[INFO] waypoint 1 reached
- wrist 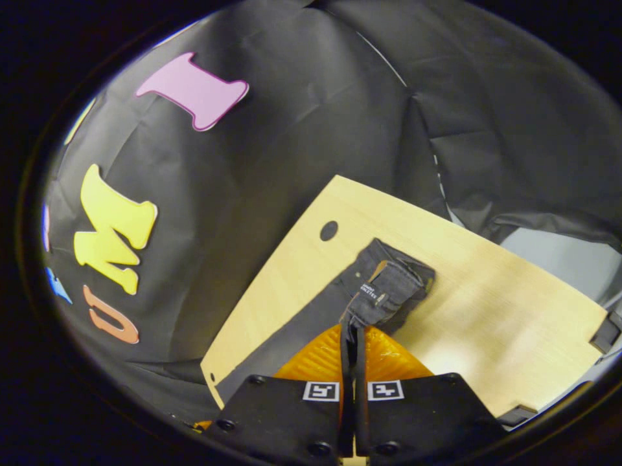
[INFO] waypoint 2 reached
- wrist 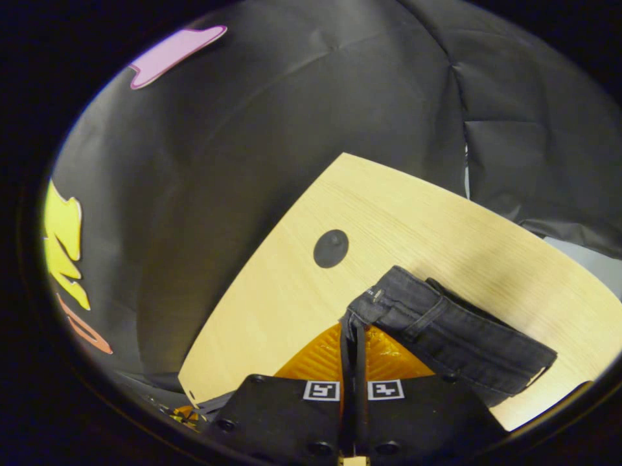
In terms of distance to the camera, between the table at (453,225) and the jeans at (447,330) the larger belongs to the table.
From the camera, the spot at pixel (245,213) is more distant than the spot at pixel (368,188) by 8.7 cm.
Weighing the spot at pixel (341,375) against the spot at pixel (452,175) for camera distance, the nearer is the spot at pixel (341,375).
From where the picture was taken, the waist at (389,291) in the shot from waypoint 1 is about 13.7 cm away.
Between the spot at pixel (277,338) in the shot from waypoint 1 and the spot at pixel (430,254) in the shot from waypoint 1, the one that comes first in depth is the spot at pixel (430,254) in the shot from waypoint 1.
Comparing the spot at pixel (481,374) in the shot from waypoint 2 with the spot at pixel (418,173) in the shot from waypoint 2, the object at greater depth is the spot at pixel (418,173) in the shot from waypoint 2.
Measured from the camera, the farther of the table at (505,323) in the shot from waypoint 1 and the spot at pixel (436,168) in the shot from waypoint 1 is the spot at pixel (436,168) in the shot from waypoint 1.
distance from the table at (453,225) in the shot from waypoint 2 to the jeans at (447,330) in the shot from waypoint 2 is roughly 10.8 cm
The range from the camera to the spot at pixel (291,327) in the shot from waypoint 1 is 40.3 cm.
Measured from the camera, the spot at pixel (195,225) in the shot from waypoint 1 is 46.9 cm away.
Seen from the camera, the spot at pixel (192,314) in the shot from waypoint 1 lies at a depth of 57.2 cm.
